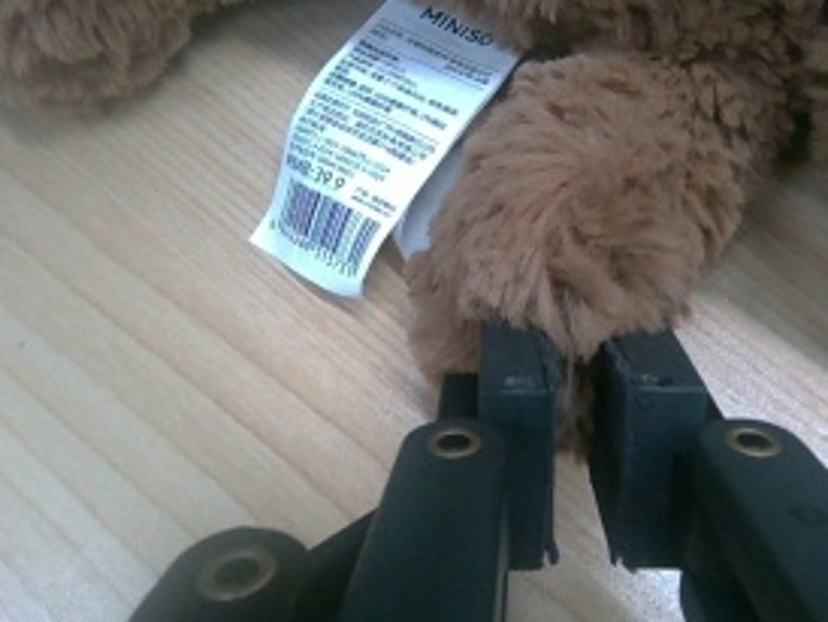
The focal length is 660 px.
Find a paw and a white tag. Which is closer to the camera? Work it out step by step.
Paw: at (590, 209), depth ≈ 10.2 cm
White tag: at (379, 140), depth ≈ 15.7 cm
Compare the depths: 10.2 < 15.7
Closer to the camera: paw
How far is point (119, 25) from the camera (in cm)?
17.0
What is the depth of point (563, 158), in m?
0.110
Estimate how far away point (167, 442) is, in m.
0.144
